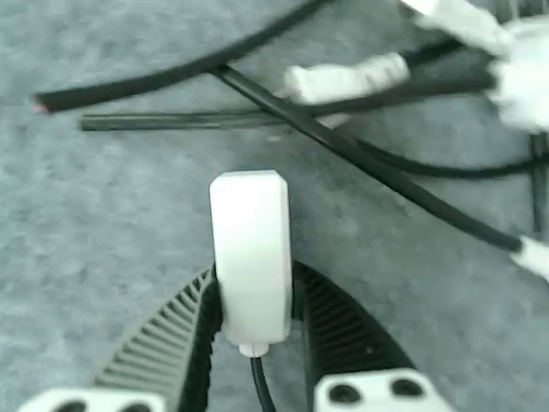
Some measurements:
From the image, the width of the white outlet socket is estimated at 2.2 centimeters.
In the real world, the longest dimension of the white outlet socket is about 5.7 centimeters.
